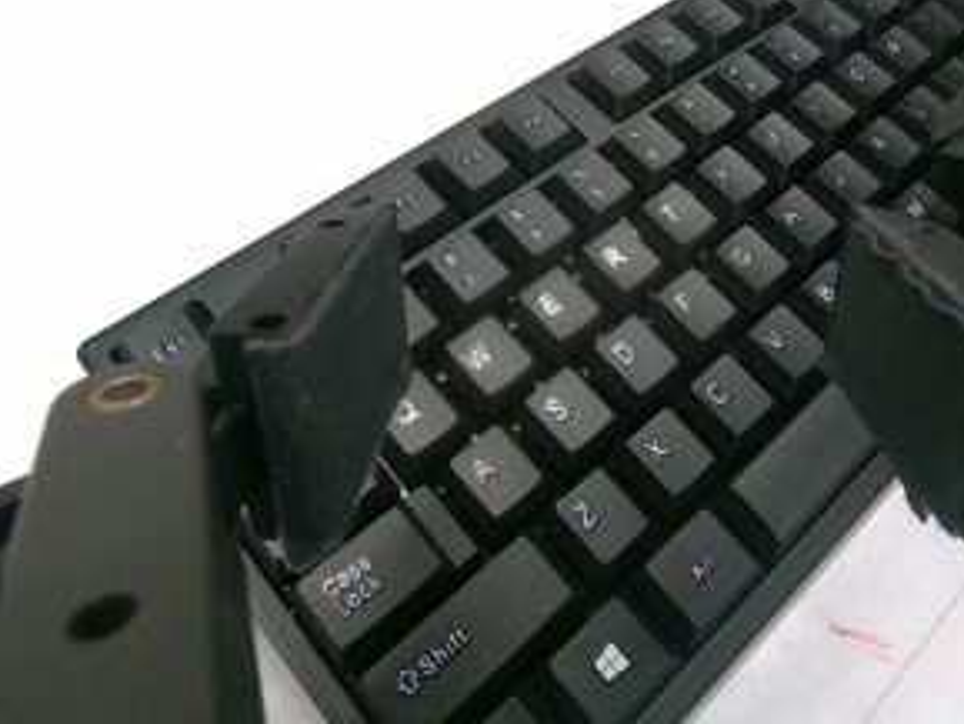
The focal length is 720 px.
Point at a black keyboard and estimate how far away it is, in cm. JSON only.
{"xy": [632, 472], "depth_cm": 14.3}
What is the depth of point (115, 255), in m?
0.17
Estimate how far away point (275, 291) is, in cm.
8.4
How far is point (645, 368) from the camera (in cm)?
15.1
